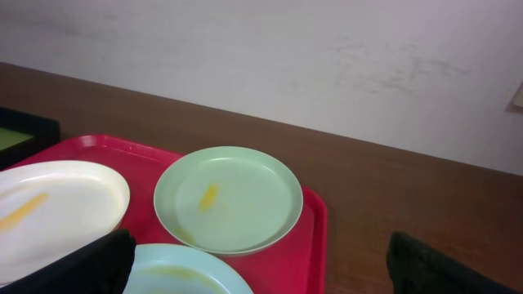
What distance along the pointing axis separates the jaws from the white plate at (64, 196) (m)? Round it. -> About 0.20 meters
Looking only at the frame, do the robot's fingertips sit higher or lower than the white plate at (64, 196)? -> Lower
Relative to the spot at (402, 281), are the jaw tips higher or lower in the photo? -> Higher
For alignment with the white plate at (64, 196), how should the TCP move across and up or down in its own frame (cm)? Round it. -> Left: 25 centimeters; down: 12 centimeters
